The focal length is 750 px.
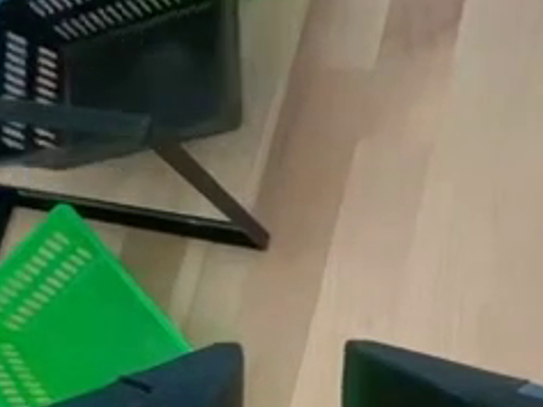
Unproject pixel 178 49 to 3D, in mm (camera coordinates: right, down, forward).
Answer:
(-61, -98, 482)

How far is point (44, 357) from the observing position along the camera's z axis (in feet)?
1.577

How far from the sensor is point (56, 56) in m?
0.503

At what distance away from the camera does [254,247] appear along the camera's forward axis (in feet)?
1.539

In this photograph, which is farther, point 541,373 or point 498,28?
point 498,28

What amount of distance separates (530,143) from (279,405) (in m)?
0.211

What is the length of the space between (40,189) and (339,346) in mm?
217

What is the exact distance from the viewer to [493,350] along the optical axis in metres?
0.411

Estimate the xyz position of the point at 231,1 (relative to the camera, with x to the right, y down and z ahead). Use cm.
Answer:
(-2.6, -12.4, 46.7)

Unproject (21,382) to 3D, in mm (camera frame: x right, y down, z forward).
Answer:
(-160, 115, 459)

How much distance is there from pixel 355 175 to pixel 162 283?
0.141 m

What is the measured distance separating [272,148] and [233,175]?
0.057 m

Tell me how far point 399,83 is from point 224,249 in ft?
0.500

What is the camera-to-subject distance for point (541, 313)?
410mm

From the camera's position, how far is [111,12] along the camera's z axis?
48.4 centimetres

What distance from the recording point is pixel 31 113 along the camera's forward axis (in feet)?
1.081

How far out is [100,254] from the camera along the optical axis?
455 millimetres

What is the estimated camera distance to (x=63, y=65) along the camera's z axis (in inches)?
19.81

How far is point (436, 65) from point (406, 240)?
11.6 cm

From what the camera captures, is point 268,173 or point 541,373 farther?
point 268,173
